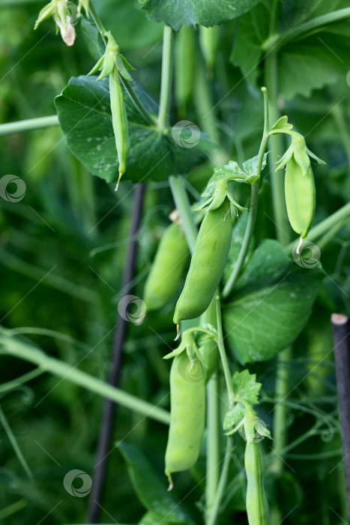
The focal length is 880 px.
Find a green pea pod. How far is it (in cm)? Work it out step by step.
Pixel: (184, 414)
Endpoints: (169, 489), (186, 352)
Size in pixels = √((186 − 169)² + (489 − 352)²) = 138 px
Physical size ≈ 6.6 cm
Depth = focal length × physical size ÷ size in pixels = 880 × 6.6 ÷ 138 = 42.1 cm
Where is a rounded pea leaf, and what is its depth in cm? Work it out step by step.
Pixel: (101, 140)
Endpoints: (55, 103), (186, 170)
Size in pixels = √((186 − 55)² + (170 − 103)²) = 147 px
Physical size ≈ 8.3 cm
Depth = focal length × physical size ÷ size in pixels = 880 × 8.3 ÷ 147 = 49.7 cm
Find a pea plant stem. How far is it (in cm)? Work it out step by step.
Pixel: (252, 205)
Endpoints: (226, 296), (265, 89)
Size in pixels = √((265 − 226)² + (296 − 89)²) = 211 px
Physical size ≈ 10.4 cm
Depth = focal length × physical size ÷ size in pixels = 880 × 10.4 ÷ 211 = 43.4 cm
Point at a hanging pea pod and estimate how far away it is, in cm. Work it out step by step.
Pixel: (115, 97)
Endpoints: (109, 32), (117, 188)
Size in pixels = √((117 − 109)² + (188 − 32)²) = 156 px
Physical size ≈ 7.1 cm
Depth = focal length × physical size ÷ size in pixels = 880 × 7.1 ÷ 156 = 40.1 cm
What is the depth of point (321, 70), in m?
0.580
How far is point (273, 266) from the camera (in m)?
0.493
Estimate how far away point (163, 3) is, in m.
0.463
